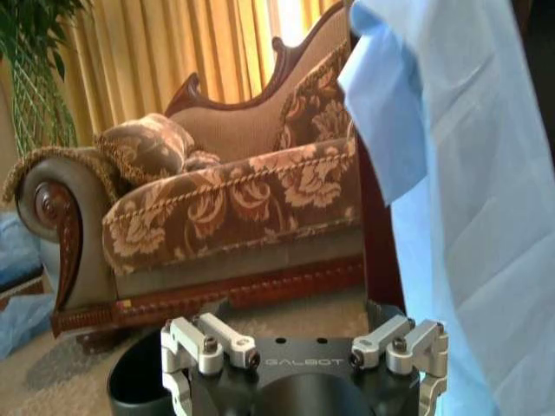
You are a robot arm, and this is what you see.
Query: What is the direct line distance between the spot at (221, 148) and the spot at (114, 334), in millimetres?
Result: roughly 962 millimetres
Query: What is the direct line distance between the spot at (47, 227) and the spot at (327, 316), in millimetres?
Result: roughly 1062 millimetres
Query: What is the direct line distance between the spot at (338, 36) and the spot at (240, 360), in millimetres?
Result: roughly 1902 millimetres
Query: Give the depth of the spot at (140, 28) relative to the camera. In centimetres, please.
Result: roughly 229.4 centimetres
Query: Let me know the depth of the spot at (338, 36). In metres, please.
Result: roughly 1.767 metres
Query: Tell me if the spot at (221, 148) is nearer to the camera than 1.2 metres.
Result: no
